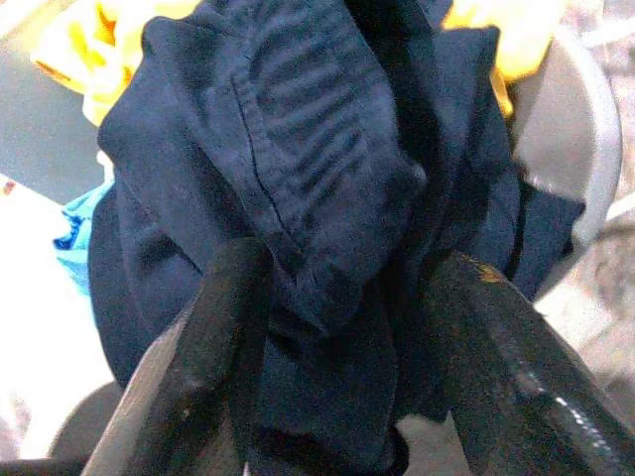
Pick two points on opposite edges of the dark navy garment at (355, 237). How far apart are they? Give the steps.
Physical span ≈ 20.9 cm
Edge pixels: (92, 237), (568, 237)
Apparent span = 568 - 92 = 476 px
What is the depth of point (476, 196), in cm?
17.5
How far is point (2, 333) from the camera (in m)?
0.863
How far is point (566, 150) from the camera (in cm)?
25.3
